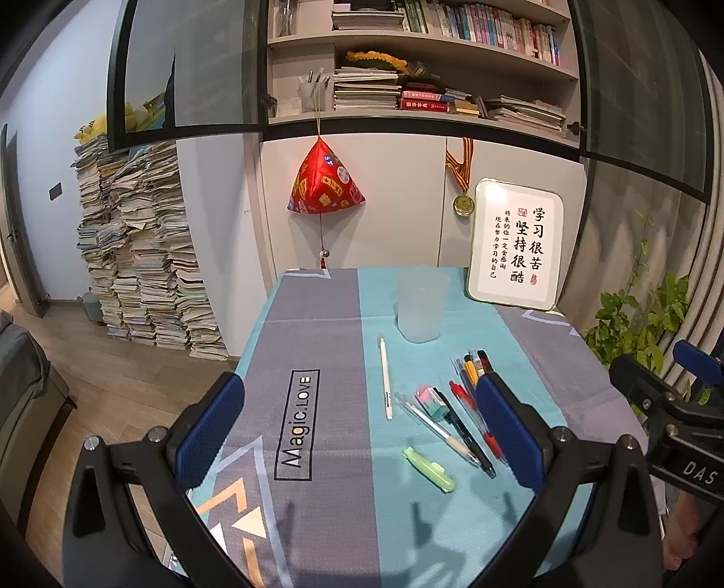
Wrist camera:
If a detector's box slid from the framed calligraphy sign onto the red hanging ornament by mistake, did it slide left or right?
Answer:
Left.
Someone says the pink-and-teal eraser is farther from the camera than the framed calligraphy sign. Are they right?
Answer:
No.
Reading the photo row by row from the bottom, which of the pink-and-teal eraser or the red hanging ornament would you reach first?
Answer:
The pink-and-teal eraser.
